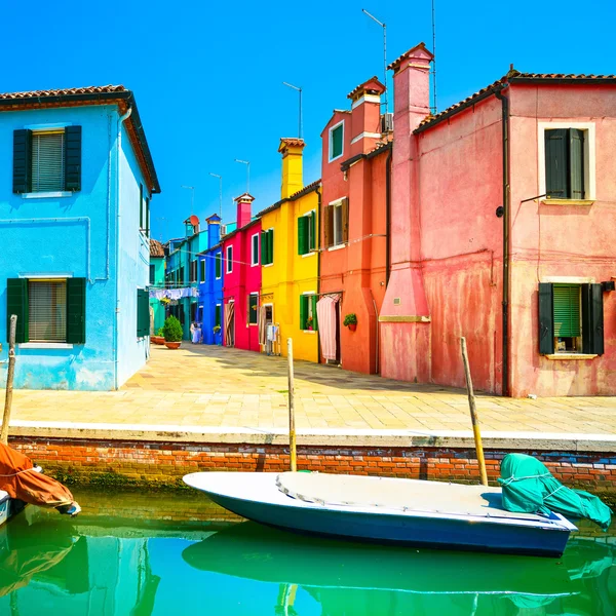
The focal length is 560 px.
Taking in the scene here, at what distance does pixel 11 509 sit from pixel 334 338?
38.8ft

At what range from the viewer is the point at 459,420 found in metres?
8.36

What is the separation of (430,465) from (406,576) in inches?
69.7

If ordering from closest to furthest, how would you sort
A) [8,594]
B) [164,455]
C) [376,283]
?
[8,594], [164,455], [376,283]

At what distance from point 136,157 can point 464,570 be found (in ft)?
40.5

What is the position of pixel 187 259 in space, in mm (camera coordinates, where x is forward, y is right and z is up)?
(38125, -8264, 3341)

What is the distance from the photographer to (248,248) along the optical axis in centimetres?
2698

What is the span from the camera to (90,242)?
37.2ft

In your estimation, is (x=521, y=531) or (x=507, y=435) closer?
(x=521, y=531)

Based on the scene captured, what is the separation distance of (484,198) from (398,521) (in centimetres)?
807

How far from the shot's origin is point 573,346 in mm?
11234

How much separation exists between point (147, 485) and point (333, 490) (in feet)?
8.95

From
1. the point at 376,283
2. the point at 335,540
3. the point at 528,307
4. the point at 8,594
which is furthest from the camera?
the point at 376,283

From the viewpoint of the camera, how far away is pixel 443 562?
580 cm

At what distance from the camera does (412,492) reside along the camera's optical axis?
20.2ft

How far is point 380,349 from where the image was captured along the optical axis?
1508 centimetres

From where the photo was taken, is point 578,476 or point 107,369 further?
point 107,369

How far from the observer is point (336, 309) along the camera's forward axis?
1741 cm

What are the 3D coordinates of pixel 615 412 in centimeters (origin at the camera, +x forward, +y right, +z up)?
(916, 506, -171)

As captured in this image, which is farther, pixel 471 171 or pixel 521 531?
pixel 471 171

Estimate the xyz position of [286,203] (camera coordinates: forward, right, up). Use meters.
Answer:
(21.56, -0.82, 4.04)

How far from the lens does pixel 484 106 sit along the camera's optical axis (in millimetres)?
11758

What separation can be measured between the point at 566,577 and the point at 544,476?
990 mm
